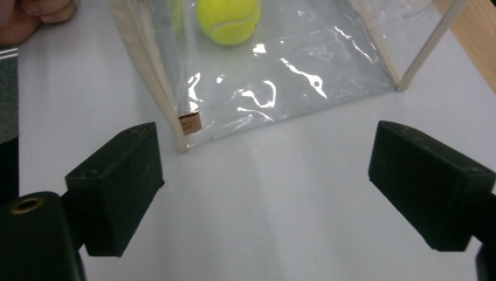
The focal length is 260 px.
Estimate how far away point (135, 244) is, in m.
0.227
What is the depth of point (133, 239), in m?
0.228
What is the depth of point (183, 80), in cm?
28.2
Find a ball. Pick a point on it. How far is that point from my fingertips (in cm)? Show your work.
Where the fingertips would meet: at (267, 155), depth: about 11.2 cm
Ball: at (229, 19), depth: about 24.6 cm
Forward = object depth - fingertip depth = 24.6 - 11.2 = 13.4 cm
Right of the fingertips: about -2.6 cm
Down from the fingertips: about -12.4 cm
Distance = sqrt(forward^2 + right^2 + down^2) = sqrt(13.4^2 + (-2.6)^2 + (-12.4)^2) = 18.4 cm
